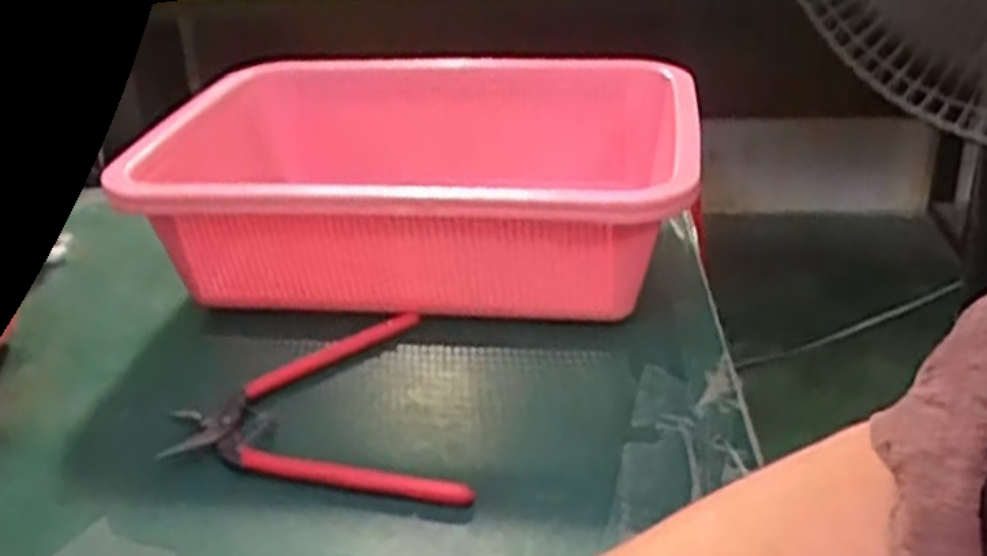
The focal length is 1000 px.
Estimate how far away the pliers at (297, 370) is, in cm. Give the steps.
Edge pixels: (157, 453), (473, 503)
Real span across the line of sight ≈ 14.8 cm
Apparent span = √((473 - 157)² + (503 - 453)²) = 320 px
Distance = focal length × real span / apparent span = 1000 × 14.8 / 320 = 46.2 cm
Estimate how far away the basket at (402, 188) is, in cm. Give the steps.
Edge pixels: (101, 188), (699, 188)
Real span across the line of sight ≈ 33.6 cm
Apparent span = 699 - 101 = 598 px
Distance = focal length × real span / apparent span = 1000 × 33.6 / 598 = 56.2 cm
